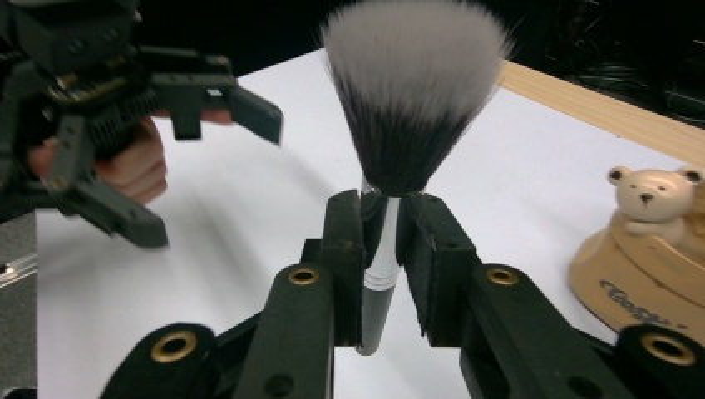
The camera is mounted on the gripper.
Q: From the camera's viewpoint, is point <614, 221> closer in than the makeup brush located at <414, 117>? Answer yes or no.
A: No
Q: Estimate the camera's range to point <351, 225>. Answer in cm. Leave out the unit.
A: 8.3
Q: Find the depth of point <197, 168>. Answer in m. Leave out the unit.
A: 0.372
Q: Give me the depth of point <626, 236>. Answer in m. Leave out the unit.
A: 0.182
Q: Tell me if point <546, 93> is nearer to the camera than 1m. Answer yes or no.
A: Yes
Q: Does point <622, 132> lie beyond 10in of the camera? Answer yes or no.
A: Yes
